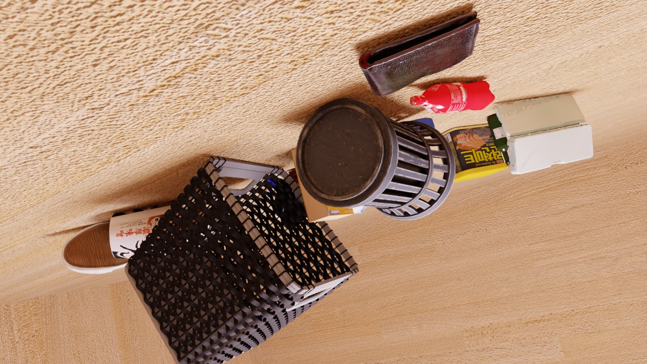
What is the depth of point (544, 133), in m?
0.832
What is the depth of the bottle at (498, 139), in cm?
91.5
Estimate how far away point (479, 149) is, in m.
0.948
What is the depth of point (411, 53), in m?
0.475
